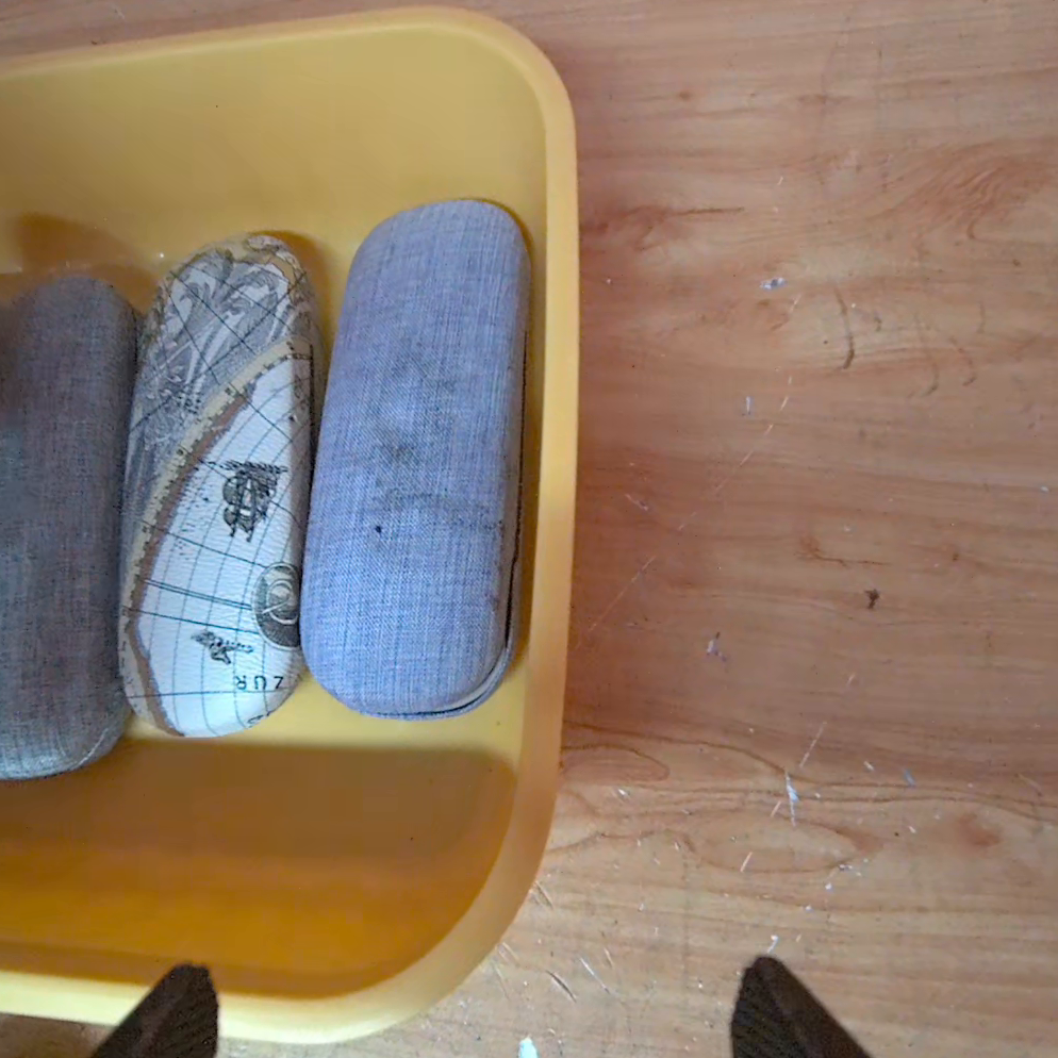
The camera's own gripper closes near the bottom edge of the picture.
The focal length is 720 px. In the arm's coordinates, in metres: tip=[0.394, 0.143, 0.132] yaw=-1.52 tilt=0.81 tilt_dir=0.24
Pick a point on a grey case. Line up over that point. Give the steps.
Grey case: pixel (410, 593)
Spot straight below the gripper: (562, 925)
Gap right in the picture ≈ -0.035 m
Gap up in the picture ≈ 0.081 m
Picture right, in the arm's axes = (cos(yaw), sin(yaw)) = (cos(-1.52), sin(-1.52)) = (0.051, -0.999)
Picture up, in the arm's axes = (-sin(yaw), cos(yaw)) = (0.999, 0.051)
Move = gap right * picture right + gap up * picture up = -0.035 * (0.051, -0.999) + 0.081 * (0.999, 0.051) = (0.079, 0.039) m
Target = tip + move = (0.394, 0.143) + (0.079, 0.039) = (0.473, 0.182) m
Length of the move = sqrt(0.079^2 + 0.039^2) = 0.088 m
Lined up before moving (within 0.02 m)? 0.088 >= 0.02, so no
